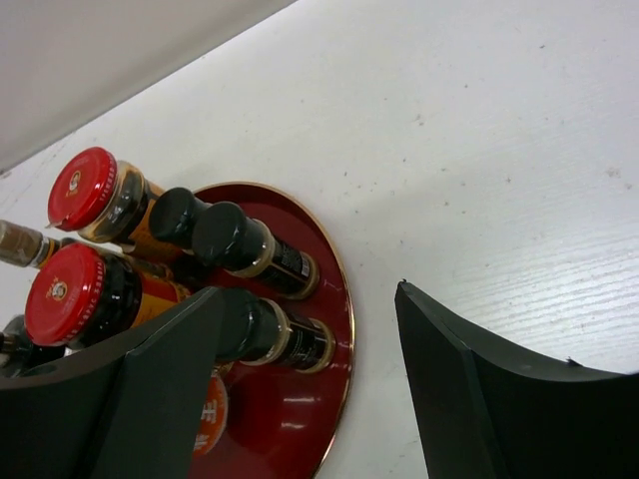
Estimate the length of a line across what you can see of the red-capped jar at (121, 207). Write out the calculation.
Real size ≈ 5.9 cm
Edge pixels: (108, 242), (136, 168)
Size in pixels = √((136 − 108)² + (242 − 168)²) = 79 px
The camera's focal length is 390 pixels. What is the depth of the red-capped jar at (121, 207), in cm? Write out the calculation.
Distance from the camera = focal length × real size / size in pixels = 390 × 5.9 / 79 = 29.1 cm
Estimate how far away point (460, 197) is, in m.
0.290
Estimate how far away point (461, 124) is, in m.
0.311
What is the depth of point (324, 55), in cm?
41.4
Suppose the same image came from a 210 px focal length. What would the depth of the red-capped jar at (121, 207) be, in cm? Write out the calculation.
Distance from the camera = focal length × real size / size in pixels = 210 × 5.9 / 79 = 15.7 cm
